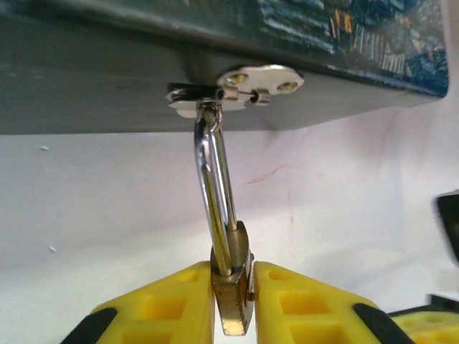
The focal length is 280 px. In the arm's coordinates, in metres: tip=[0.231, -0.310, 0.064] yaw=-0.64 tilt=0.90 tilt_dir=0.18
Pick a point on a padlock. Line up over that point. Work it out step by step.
Padlock: at (236, 287)
Spot straight below the gripper: (172, 259)
Gap right in the picture ≈ -0.011 m (measured in the arm's xy plane; from this camera angle, the point appears right of the landing spot)
Gap up in the picture ≈ 0.000 m
Picture right, in the arm's axes = (cos(yaw), sin(yaw)) = (cos(-0.64), sin(-0.64)) = (0.802, -0.597)
Picture up, in the arm's axes = (-sin(yaw), cos(yaw)) = (0.597, 0.802)
Move = gap right × picture right + gap up × picture up = -0.011 × (0.802, -0.597) + 0.000 × (0.597, 0.802) = (-0.009, 0.007) m
Goal = tip + move = (0.231, -0.310) + (-0.009, 0.007) = (0.222, -0.303) m
Distance to move = √((-0.009)² + 0.007²) = 0.011 m
Lined up before moving (within 0.02 m)? 0.011 < 0.02, so yes
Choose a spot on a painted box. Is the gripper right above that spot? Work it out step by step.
Painted box: at (144, 64)
Spot straight below the gripper: (172, 259)
Gap right in the picture ≈ -0.047 m
Gap up in the picture ≈ 0.045 m
Picture right, in the arm's axes = (cos(yaw), sin(yaw)) = (cos(-0.64), sin(-0.64)) = (0.802, -0.597)
Picture up, in the arm's axes = (-sin(yaw), cos(yaw)) = (0.597, 0.802)
Move = gap right × picture right + gap up × picture up = -0.047 × (0.802, -0.597) + 0.045 × (0.597, 0.802) = (-0.011, 0.064) m
Goal = tip + move = (0.231, -0.310) + (-0.011, 0.064) = (0.220, -0.246) m
Distance to move = √((-0.011)² + 0.064²) = 0.065 m
Lined up (within 0.02 m)? 0.065 ≥ 0.02, so no
